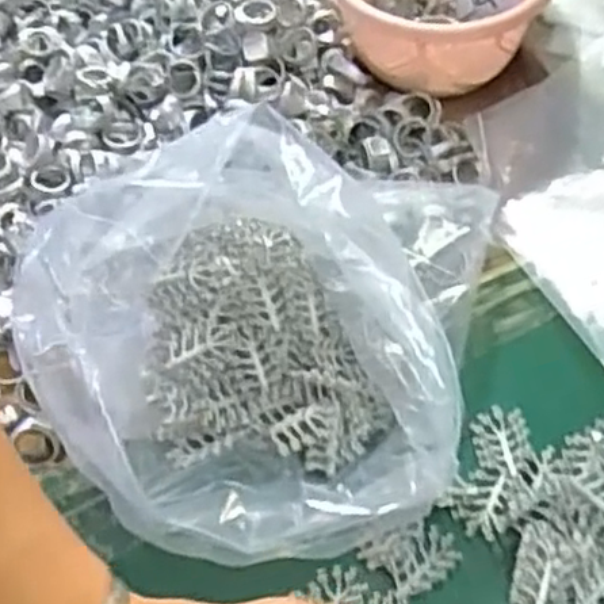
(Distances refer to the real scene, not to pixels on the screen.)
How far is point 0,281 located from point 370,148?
9.34 inches

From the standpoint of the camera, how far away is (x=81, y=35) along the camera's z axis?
0.611m

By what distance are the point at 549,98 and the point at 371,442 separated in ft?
0.846

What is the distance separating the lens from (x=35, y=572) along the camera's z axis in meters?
0.326

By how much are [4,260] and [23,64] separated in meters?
0.151

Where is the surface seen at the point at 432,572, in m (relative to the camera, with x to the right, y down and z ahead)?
(0.061, 0.125, 0.422)

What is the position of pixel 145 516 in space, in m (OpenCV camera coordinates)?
(-0.068, 0.093, 0.396)

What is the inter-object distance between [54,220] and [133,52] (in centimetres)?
24.2

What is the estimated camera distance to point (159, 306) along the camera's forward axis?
43.3 cm

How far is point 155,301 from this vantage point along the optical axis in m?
0.430

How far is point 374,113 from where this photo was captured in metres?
0.569

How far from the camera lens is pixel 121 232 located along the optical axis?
399 millimetres

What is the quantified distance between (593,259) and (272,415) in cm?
20.0

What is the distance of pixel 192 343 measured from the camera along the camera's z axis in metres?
0.429

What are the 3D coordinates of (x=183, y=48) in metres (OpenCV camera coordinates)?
(-0.080, -0.171, 0.582)

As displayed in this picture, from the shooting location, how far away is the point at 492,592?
418 millimetres

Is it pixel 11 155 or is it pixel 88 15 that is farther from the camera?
pixel 88 15

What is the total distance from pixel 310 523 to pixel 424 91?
0.307 metres

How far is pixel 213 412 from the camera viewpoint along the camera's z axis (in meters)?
0.432
